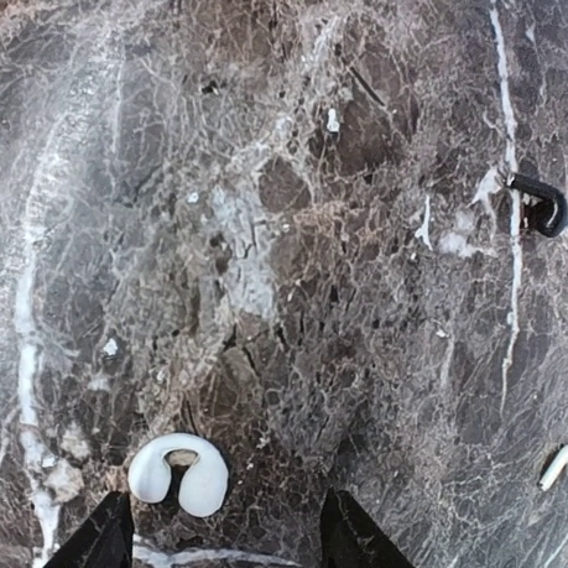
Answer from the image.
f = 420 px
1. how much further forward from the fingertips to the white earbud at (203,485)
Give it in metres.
0.015 m
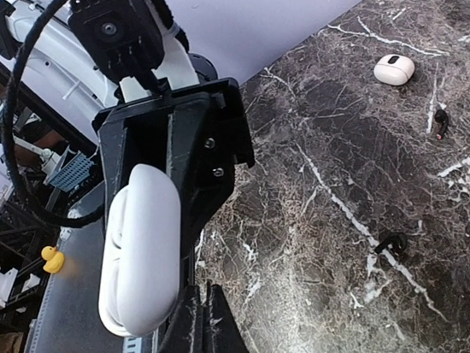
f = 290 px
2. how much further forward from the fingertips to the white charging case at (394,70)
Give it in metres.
0.246 m
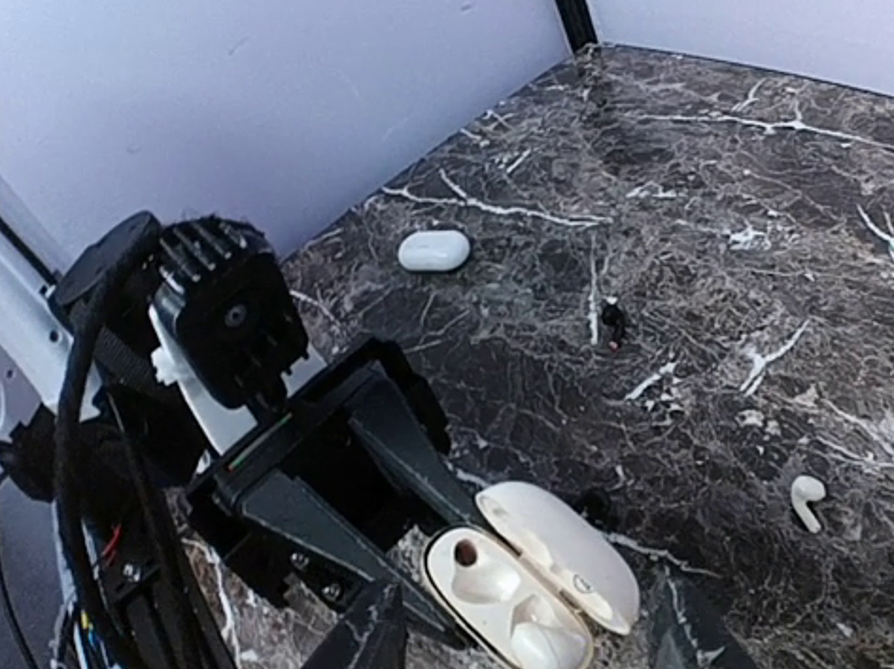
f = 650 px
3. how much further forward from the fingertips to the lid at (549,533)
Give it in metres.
0.049 m
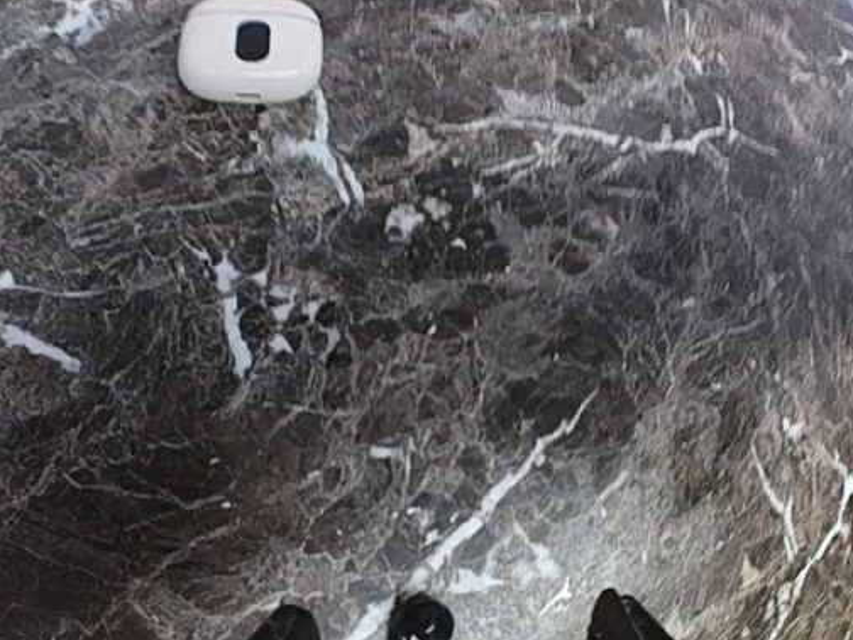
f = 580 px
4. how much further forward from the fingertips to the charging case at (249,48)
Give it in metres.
0.138 m
